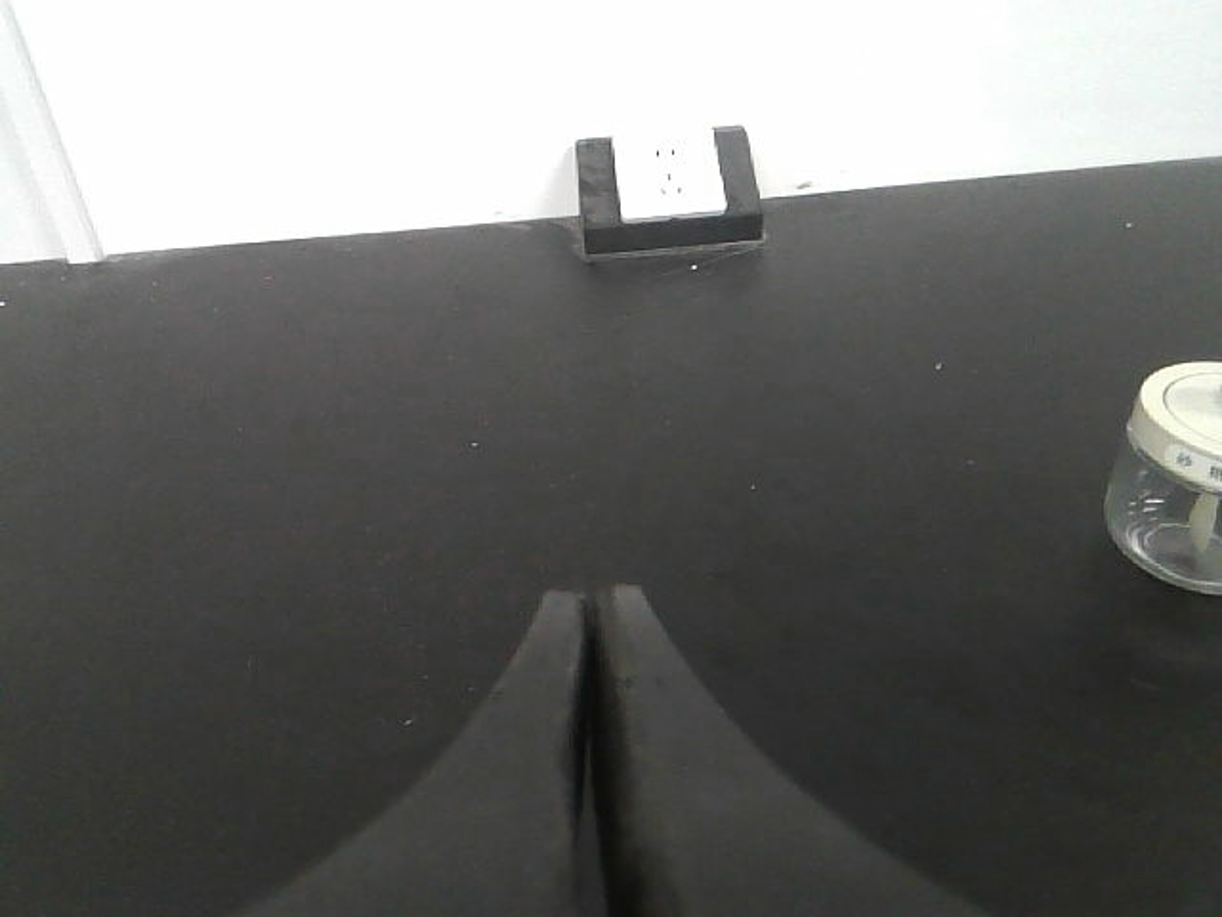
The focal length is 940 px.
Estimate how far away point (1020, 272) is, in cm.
68.8
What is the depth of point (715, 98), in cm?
79.3
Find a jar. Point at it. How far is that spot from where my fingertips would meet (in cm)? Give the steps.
Where the fingertips would meet: pixel (592, 652), depth: about 12.0 cm
Jar: pixel (1165, 488), depth: about 40.2 cm
Forward = object depth - fingertip depth = 40.2 - 12.0 = 28.2 cm
Right of the fingertips: about 24.3 cm
Down from the fingertips: about 0.0 cm
Total distance = sqrt(forward^2 + right^2 + down^2) = sqrt(28.2^2 + 24.3^2 + 0.0^2) = 37.2 cm
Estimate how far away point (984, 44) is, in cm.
78.0
